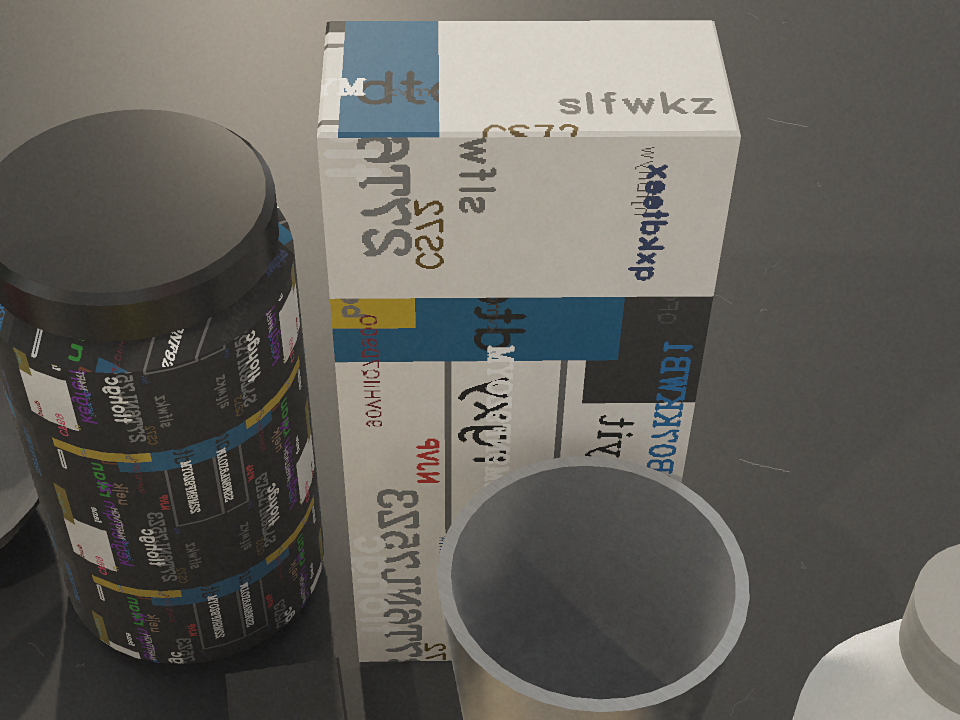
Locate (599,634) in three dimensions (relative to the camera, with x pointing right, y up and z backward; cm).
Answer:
(3.1, -7.2, -39.3)

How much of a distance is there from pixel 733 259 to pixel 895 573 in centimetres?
14.5

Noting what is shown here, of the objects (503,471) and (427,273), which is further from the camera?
(503,471)

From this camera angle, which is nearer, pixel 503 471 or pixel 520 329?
pixel 520 329

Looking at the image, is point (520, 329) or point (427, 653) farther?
point (427, 653)

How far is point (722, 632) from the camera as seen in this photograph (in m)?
0.337

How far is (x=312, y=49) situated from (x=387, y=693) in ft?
1.044

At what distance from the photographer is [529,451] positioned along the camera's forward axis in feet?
1.205

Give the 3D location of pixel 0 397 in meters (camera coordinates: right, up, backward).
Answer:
(-0.154, -0.012, -0.483)

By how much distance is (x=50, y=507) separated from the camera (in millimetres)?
393

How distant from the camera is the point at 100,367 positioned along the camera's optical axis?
1.113 ft

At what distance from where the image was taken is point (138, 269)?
1.095ft

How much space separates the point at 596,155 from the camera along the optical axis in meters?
0.302

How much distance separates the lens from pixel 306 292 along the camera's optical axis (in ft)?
1.771

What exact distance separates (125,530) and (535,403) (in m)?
0.111

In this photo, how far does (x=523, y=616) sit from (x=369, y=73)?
0.149m

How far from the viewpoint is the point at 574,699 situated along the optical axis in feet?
1.024

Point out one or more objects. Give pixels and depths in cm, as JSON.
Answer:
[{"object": "jar", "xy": [161, 380], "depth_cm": 34.3}]
